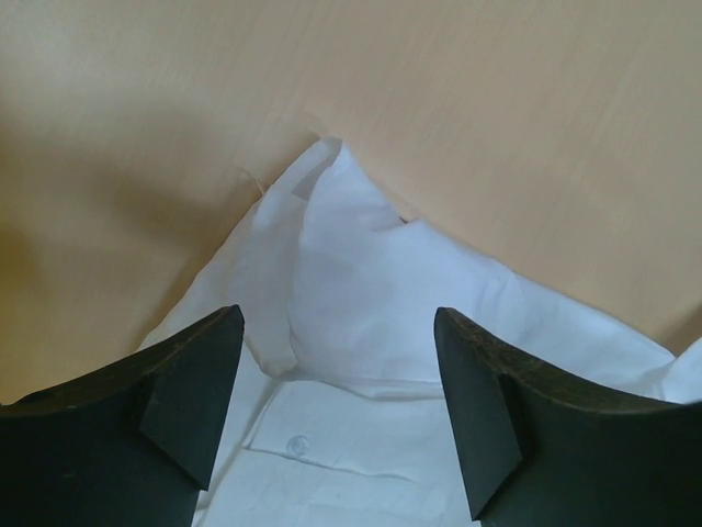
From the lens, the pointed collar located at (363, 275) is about 0.219 m away.
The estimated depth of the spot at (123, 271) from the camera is 0.170 m.
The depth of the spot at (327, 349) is 0.219 m.
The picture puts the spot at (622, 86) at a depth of 0.264 m.
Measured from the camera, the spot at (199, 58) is 0.160 m away.
